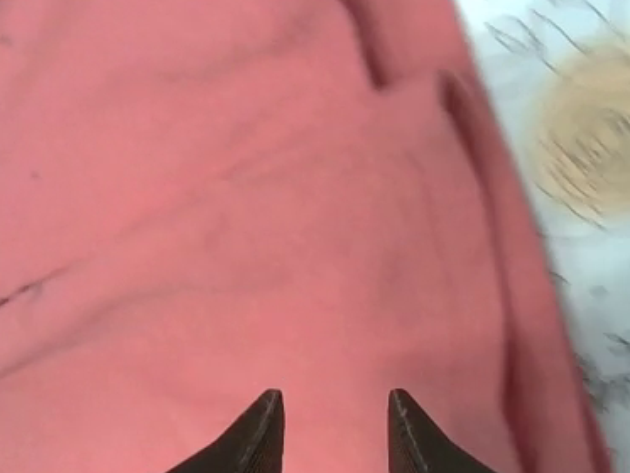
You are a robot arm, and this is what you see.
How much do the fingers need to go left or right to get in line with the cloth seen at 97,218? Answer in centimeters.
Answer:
Best guess: 9.1 cm left.
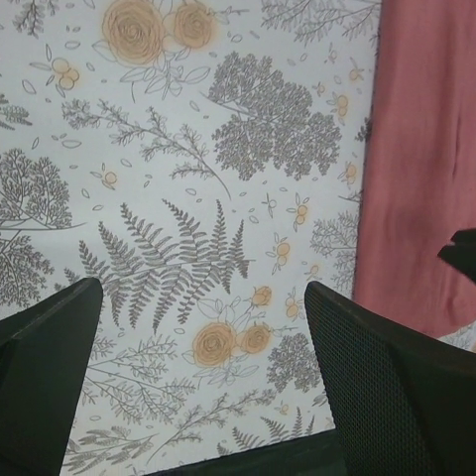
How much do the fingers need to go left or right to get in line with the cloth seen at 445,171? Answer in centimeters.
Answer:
Best guess: 24.8 cm right.
